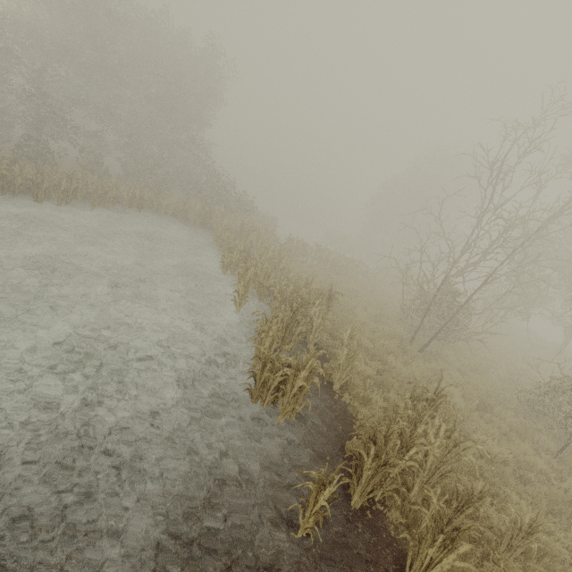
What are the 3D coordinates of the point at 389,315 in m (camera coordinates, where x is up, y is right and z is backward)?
(-1.67, 5.77, -15.99)

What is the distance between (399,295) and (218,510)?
20.7 m

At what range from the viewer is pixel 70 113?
2300 centimetres

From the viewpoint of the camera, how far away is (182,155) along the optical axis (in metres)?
26.9

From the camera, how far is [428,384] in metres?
10.0

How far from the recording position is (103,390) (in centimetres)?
569

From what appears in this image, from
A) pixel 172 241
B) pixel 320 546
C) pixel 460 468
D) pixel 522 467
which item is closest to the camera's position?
pixel 320 546

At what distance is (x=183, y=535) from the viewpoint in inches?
153

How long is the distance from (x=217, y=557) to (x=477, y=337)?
21219mm

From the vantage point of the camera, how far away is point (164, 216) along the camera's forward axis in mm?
22328

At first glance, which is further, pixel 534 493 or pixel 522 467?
pixel 522 467

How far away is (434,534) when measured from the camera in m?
4.69

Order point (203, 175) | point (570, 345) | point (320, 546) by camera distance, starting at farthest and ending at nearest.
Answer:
1. point (570, 345)
2. point (203, 175)
3. point (320, 546)

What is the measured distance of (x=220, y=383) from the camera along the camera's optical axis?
22.8 ft

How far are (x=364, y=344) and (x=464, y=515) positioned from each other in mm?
6759

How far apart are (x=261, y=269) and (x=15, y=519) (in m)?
9.83

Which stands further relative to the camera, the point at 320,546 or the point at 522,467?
the point at 522,467

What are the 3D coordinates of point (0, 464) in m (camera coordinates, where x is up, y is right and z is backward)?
(-2.48, -3.98, -3.98)

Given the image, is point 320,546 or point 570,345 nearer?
point 320,546

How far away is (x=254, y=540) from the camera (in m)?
4.10

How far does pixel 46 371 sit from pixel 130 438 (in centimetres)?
239

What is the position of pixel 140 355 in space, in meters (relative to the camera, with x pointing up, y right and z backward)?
(-1.70, -3.56, -7.00)
